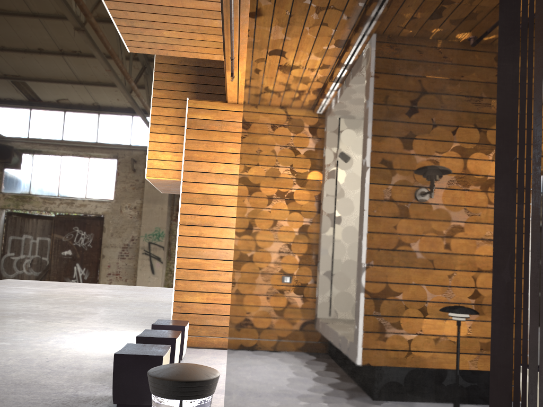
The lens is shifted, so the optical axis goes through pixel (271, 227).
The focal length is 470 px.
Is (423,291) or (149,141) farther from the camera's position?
(149,141)

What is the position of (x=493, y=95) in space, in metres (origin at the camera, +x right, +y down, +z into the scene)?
(0.67, -0.40, 1.42)

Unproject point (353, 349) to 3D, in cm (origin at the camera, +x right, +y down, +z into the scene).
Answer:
(23, 35, 133)

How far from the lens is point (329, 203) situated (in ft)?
4.46

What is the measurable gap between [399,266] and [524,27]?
840mm

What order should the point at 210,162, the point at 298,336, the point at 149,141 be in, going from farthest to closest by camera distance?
the point at 149,141 → the point at 210,162 → the point at 298,336

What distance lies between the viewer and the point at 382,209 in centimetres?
137

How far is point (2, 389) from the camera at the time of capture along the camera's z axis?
11.9 feet

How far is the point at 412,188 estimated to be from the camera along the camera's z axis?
138 cm

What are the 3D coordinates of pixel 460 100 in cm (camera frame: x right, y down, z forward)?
(57, -38, 141)

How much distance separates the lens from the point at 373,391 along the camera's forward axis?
133cm

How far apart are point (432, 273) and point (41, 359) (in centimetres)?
446

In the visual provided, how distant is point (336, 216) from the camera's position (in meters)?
1.36

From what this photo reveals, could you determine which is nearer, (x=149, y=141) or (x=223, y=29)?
(x=223, y=29)

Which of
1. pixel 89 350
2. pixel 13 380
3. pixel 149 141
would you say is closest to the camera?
pixel 13 380

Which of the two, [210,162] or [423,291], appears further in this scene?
[210,162]

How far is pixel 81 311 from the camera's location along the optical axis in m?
8.54

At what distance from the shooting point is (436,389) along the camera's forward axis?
135 cm

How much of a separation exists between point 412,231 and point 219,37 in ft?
11.2

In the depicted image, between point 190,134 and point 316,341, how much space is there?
489 centimetres

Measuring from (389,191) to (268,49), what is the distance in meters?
0.55

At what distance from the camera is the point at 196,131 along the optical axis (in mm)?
5857

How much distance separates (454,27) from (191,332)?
490 cm
